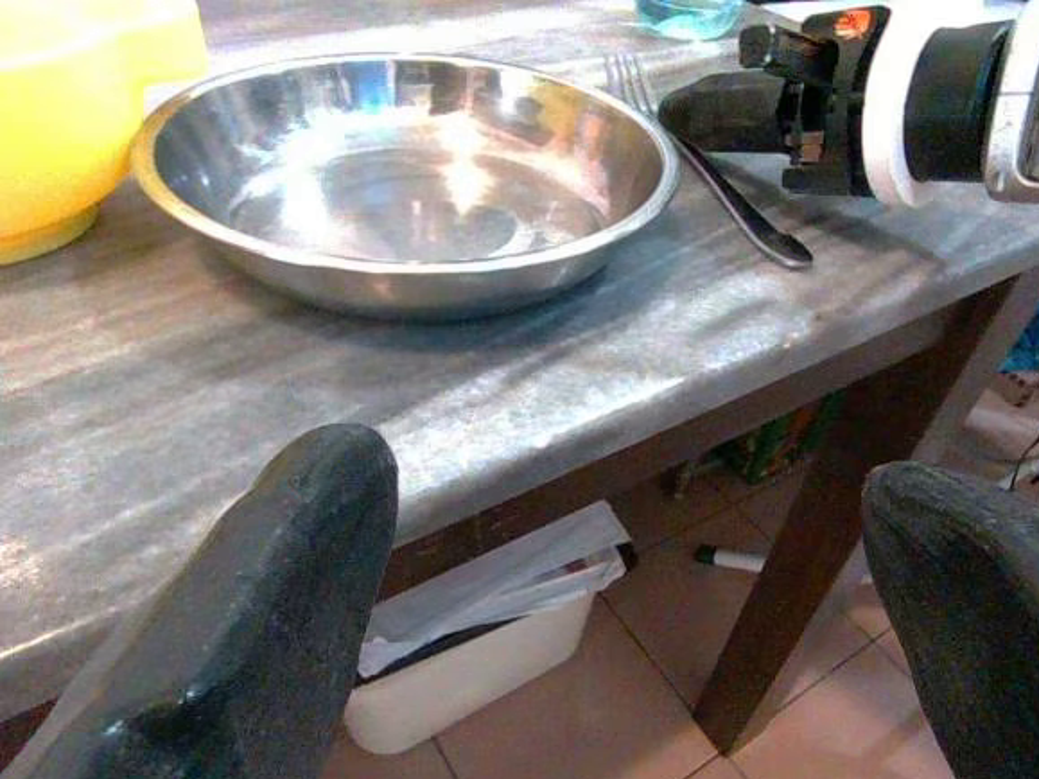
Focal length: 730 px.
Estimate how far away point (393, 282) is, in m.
0.186
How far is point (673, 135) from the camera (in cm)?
30.7
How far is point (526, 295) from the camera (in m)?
0.209
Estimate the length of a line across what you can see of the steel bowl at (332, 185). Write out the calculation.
Physical size ≈ 15.2 cm
Endpoints: (142, 185), (675, 185)
Size in pixels = 675 - 142 = 533 px
